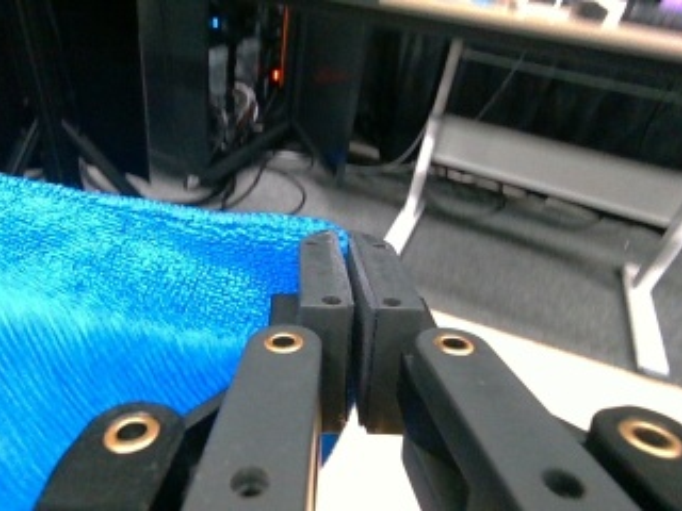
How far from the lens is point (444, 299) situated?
1.379 m

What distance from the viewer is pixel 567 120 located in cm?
169.6

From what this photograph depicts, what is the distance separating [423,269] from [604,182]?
0.571 m

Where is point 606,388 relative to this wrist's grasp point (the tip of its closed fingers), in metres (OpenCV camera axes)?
(0.184, 0.087, 0.224)

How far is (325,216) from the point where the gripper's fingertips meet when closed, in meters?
1.531

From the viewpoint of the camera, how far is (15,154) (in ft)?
4.178

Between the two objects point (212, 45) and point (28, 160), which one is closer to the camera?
point (28, 160)

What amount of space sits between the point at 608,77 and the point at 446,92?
2.026 ft

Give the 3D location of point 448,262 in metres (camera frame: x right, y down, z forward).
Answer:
(0.341, 0.024, 1.519)

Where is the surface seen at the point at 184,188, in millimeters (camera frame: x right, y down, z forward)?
(-552, -236, 1589)

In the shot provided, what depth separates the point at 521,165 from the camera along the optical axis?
1.453 metres

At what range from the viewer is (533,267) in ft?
5.112

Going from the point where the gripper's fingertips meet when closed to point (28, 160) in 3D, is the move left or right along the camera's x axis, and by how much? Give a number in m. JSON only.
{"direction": "left", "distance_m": 0.942}

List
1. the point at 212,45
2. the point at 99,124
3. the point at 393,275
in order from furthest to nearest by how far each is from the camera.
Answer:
1. the point at 212,45
2. the point at 99,124
3. the point at 393,275

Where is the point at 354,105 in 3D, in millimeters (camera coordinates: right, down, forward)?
(39, -452, 1400)

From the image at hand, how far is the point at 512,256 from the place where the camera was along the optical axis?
159.2cm

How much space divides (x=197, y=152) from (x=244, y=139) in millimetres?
303

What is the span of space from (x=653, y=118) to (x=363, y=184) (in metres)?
0.988

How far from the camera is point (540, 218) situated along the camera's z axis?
1803 millimetres

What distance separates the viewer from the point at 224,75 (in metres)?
1.628

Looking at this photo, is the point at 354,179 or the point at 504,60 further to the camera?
the point at 354,179

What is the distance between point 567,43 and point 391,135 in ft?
3.700

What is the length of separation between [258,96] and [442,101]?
78.7 cm

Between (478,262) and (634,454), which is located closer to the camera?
(634,454)

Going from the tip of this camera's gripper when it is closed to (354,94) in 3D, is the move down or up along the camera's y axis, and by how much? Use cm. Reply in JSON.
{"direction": "up", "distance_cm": 48.4}

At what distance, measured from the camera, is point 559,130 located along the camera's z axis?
1.720m

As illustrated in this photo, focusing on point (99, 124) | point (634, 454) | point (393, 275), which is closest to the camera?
point (634, 454)
